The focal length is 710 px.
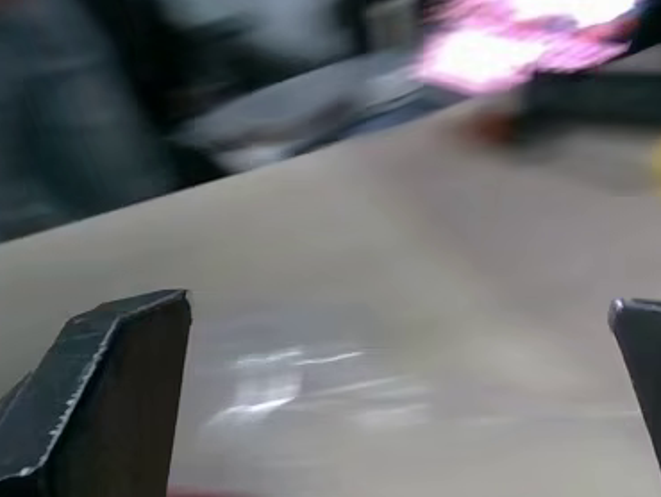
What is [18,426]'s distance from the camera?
64 millimetres

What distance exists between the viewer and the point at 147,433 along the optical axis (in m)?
0.08

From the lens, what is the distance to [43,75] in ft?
3.16

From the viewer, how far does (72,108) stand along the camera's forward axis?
98.4 centimetres

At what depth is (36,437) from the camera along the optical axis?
62 mm

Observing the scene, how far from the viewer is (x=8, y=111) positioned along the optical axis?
0.95 m

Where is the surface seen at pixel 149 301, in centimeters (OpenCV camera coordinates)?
(-2.4, 0.7, 9.3)

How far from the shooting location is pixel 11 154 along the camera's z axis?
95.8 centimetres

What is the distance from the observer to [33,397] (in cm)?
6.7

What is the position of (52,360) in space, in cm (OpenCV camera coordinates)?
(-2.8, 1.1, 7.3)

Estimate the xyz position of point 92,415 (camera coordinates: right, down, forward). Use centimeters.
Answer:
(-2.3, 1.6, 6.7)

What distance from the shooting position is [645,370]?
0.10 meters
